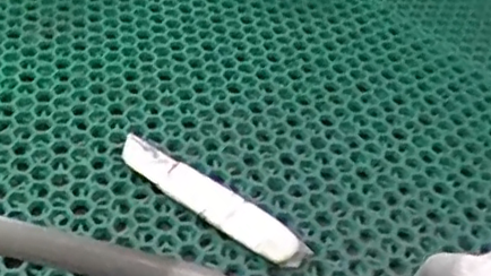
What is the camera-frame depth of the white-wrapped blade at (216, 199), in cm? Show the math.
Edge pixels: (123, 146), (303, 260)
True span across the view ≈ 10.9 cm
Apparent span = √((303 − 123)² + (260 − 146)²) = 213 px
Focal length ≈ 710 px
Distance = focal length × true span ÷ apparent span = 710 × 10.9 ÷ 213 = 36.3 cm
